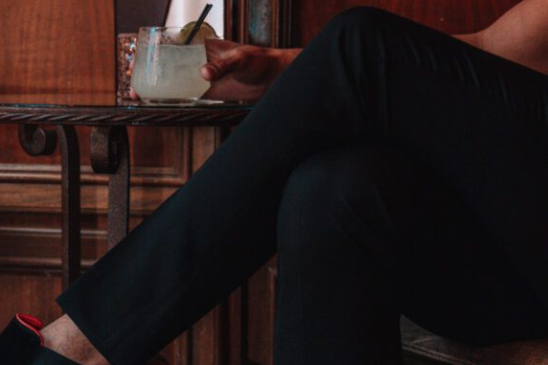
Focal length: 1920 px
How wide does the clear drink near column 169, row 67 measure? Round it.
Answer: About 9 centimetres, judging by the image.
